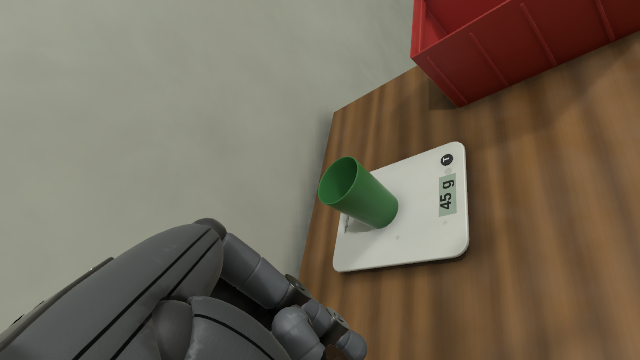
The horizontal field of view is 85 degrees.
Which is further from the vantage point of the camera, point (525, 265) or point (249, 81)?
point (249, 81)

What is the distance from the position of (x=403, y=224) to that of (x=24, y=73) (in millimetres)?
526

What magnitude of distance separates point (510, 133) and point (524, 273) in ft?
0.60

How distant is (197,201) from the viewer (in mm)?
556

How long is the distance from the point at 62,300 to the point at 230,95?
2.066ft

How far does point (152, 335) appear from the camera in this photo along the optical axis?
67mm

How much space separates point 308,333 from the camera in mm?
112

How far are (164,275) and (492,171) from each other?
1.462ft

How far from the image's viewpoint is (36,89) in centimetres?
44.7

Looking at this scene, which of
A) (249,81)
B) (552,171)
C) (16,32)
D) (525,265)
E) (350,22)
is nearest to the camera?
(525,265)

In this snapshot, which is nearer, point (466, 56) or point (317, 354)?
point (317, 354)

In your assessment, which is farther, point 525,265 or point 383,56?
point 383,56

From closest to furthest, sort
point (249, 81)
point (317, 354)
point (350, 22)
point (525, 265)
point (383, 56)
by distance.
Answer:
point (317, 354)
point (525, 265)
point (249, 81)
point (350, 22)
point (383, 56)

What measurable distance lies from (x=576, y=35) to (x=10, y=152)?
2.213 feet

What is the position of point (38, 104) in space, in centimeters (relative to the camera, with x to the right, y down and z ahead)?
(-35.5, -9.5, 44.4)

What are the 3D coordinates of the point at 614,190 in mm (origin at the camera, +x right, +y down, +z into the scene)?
(283, 10, 339)

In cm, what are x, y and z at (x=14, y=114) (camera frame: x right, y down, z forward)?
(-36.8, -7.9, 42.5)

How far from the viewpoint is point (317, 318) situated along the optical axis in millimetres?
130

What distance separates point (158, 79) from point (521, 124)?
537 mm

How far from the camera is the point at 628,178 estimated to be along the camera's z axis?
33.5cm

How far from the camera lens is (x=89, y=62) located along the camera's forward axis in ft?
1.64

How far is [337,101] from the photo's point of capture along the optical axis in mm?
889

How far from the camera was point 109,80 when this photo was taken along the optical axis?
0.51 m
